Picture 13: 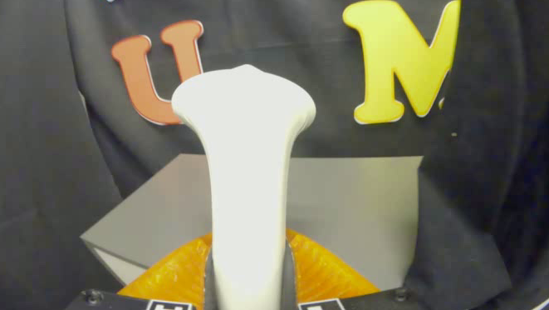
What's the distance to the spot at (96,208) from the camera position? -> 67.0 centimeters.
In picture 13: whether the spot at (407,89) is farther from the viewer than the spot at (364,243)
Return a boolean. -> True
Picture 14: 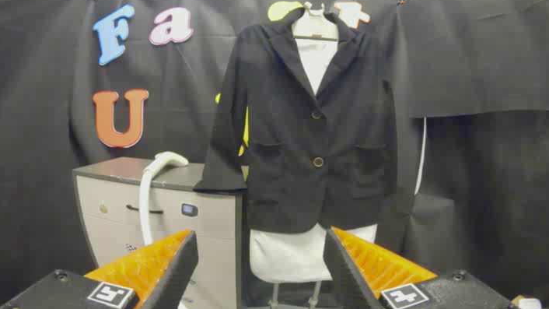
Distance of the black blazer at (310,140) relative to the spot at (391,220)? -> 83.1 centimeters.
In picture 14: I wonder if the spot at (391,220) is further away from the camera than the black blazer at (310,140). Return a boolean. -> True
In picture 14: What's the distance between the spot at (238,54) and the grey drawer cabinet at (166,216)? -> 53.6 centimeters.
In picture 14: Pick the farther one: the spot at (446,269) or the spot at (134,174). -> The spot at (446,269).
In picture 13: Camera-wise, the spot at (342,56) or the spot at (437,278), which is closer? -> The spot at (437,278).
